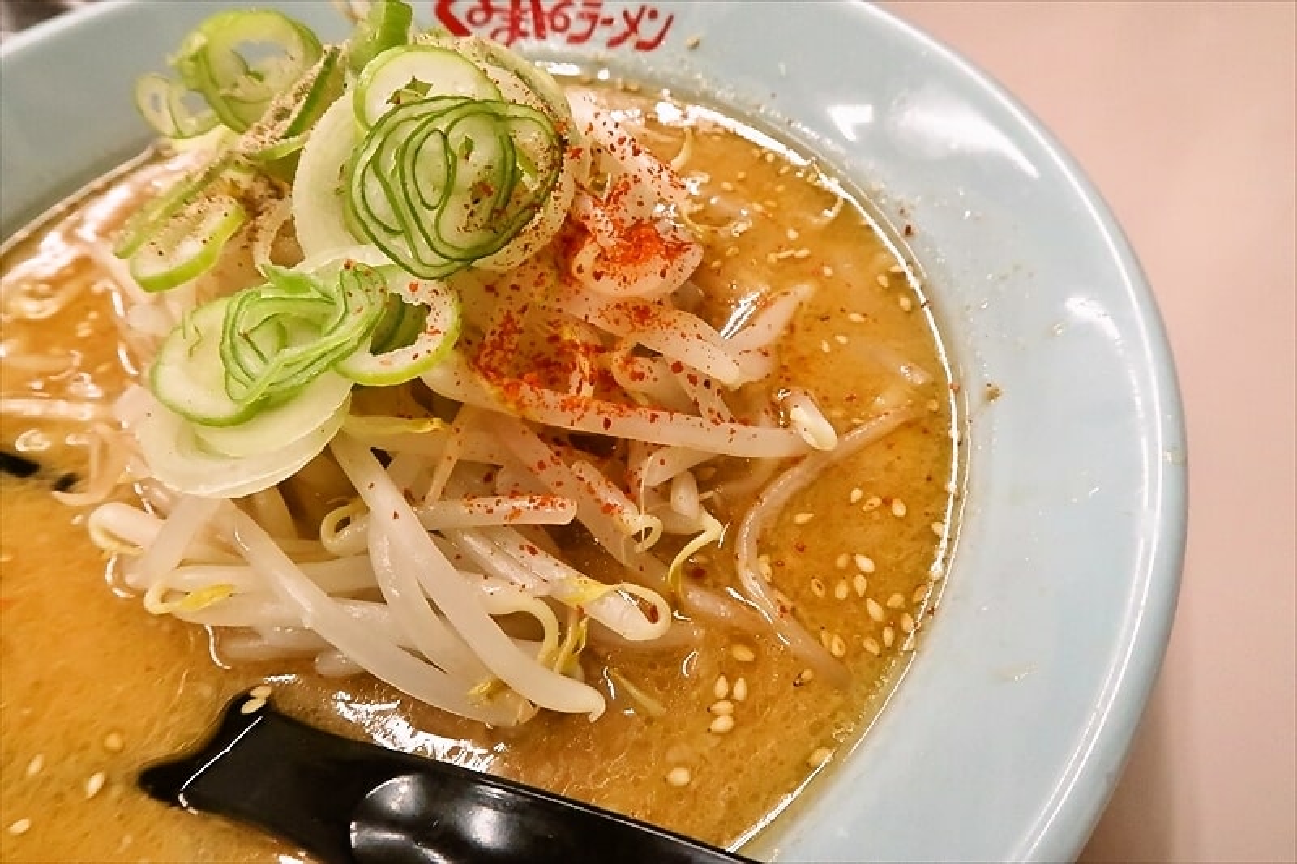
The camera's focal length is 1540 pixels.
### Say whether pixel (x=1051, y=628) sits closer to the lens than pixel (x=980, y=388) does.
yes

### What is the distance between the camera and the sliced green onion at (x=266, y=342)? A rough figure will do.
roughly 23 cm

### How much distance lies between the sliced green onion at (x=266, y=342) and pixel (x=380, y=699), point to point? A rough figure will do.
roughly 6 cm

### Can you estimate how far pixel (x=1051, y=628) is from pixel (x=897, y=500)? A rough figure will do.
roughly 4 cm

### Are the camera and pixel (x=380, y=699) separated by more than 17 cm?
yes

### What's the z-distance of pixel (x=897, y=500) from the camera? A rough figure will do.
roughly 24 cm

